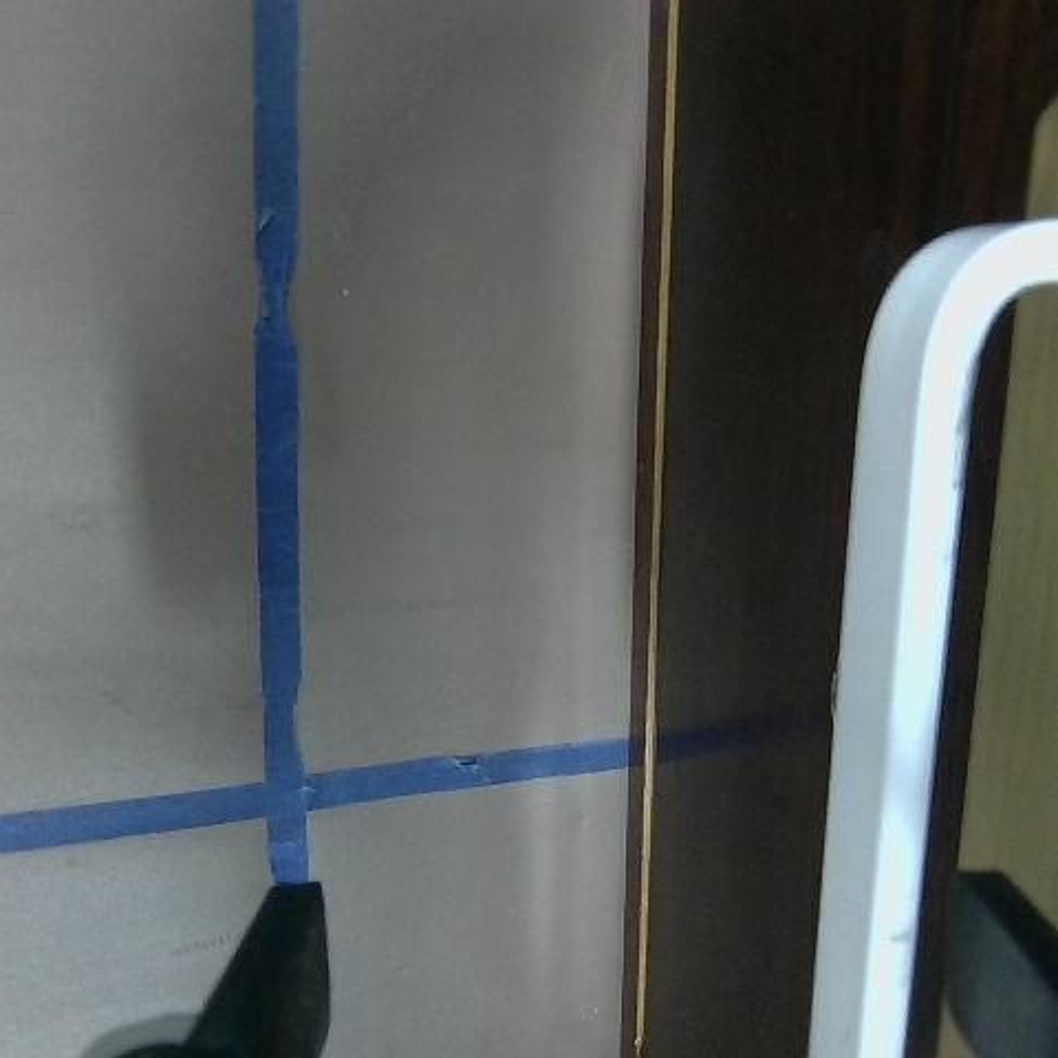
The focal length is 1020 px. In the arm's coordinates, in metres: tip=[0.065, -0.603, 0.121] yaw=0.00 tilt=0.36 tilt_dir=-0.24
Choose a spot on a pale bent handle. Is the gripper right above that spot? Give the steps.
Pale bent handle: pixel (953, 287)
Where the gripper would land: (436, 659)
Offset right in the picture ≈ 0.027 m
Offset up in the picture ≈ 0.092 m
Picture right, in the arm's axes = (cos(yaw), sin(yaw)) = (cos(0.00), sin(0.00)) = (1.000, 0.000)
Picture up, in the arm's axes = (-sin(yaw), cos(yaw)) = (0.000, 1.000)
Move = offset right × picture right + offset up × picture up = 0.027 × (1.000, 0.000) + 0.092 × (0.000, 1.000) = (0.027, 0.092) m
Goal = tip + move = (0.065, -0.603) + (0.027, 0.092) = (0.092, -0.511) m
Length of the move = √(0.027² + 0.092²) = 0.096 m
Lined up (within 0.02 m)? 0.096 ≥ 0.02, so no
